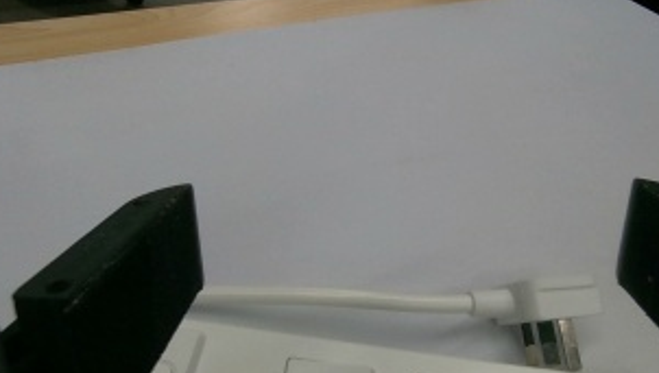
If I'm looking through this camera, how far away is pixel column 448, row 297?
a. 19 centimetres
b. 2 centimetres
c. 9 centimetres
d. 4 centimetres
a. 19 centimetres
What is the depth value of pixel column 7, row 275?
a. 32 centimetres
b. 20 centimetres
b. 20 centimetres
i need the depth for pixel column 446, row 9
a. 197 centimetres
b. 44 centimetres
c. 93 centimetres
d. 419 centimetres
b. 44 centimetres
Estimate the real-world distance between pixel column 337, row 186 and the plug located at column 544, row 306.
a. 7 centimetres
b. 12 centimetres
b. 12 centimetres
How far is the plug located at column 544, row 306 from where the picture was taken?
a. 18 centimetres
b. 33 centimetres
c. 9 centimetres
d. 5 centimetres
a. 18 centimetres
